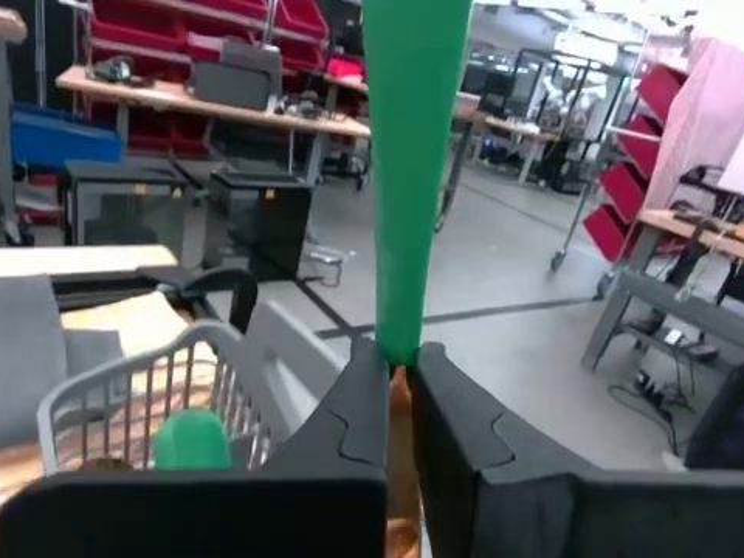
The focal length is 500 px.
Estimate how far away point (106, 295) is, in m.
0.557
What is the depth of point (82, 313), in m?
0.509
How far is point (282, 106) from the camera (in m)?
2.972
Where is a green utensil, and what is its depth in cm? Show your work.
Position in the image: (191, 440)
Opposite edges: (155, 440), (228, 440)
Span in pixels = 228 - 155 = 73 px
True span ~ 2.2 cm
Depth = focal length * true span / span in pixels = 500 * 2.2 / 73 = 15.1 cm
